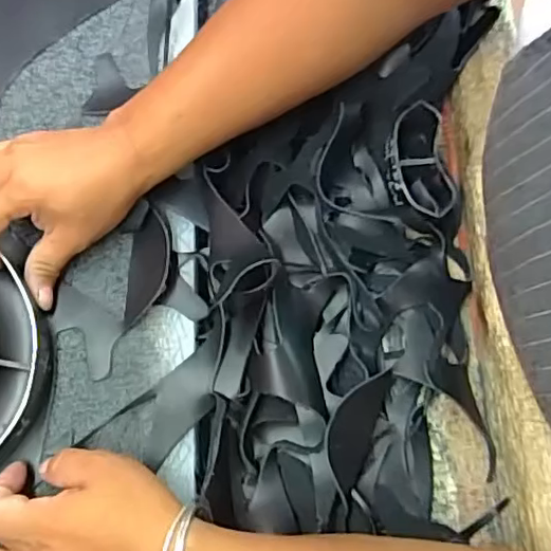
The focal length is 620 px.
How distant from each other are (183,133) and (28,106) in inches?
5.76

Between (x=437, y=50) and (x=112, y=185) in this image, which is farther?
(x=437, y=50)

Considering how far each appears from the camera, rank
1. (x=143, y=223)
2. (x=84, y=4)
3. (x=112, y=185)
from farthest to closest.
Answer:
1. (x=84, y=4)
2. (x=143, y=223)
3. (x=112, y=185)

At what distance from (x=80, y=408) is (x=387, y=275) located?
8.87 inches

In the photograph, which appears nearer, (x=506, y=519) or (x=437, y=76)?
(x=506, y=519)

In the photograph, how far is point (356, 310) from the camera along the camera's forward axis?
0.430 meters

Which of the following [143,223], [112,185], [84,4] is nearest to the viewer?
[112,185]

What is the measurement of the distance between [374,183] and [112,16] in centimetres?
23.9

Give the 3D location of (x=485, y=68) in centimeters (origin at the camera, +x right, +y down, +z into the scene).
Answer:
(13.9, -14.0, 45.0)

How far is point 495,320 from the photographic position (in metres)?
0.412

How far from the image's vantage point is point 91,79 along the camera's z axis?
1.501ft

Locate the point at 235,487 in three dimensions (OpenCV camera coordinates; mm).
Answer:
(-29, 144, 416)

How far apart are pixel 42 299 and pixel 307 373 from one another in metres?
0.182

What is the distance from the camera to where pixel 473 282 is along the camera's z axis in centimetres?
43.7

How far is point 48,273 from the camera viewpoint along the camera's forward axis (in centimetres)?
39.6

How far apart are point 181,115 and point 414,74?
169 mm

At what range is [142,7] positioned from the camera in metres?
0.475

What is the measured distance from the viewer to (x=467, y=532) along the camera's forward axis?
0.401 metres

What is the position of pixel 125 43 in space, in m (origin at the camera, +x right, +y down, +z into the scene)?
(-0.116, -0.176, 0.467)

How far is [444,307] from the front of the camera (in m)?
0.427

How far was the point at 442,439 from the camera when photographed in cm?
42.0

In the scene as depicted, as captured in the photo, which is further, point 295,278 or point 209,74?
point 295,278

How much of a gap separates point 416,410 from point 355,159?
0.179 metres
